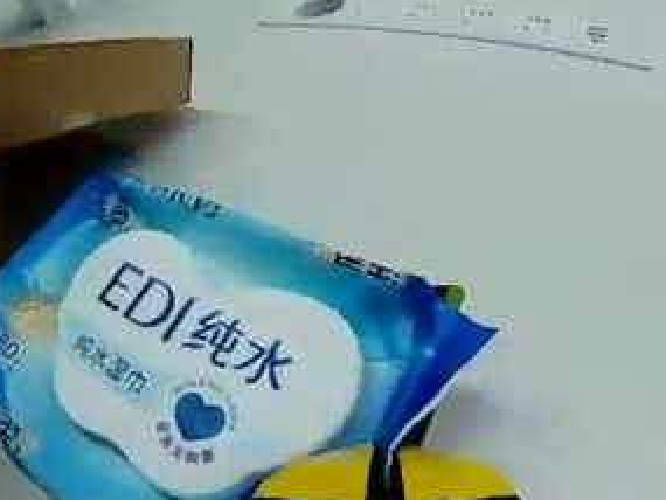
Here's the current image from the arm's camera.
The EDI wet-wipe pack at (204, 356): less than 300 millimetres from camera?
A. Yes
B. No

A

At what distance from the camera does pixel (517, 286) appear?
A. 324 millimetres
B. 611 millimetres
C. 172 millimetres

C

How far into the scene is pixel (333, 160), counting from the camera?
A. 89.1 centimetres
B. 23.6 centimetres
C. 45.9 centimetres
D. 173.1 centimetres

B

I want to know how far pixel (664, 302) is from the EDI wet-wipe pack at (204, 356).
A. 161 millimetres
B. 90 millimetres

A

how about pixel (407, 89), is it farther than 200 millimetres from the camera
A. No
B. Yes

B

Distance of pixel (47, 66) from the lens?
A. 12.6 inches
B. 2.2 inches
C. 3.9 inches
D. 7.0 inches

D

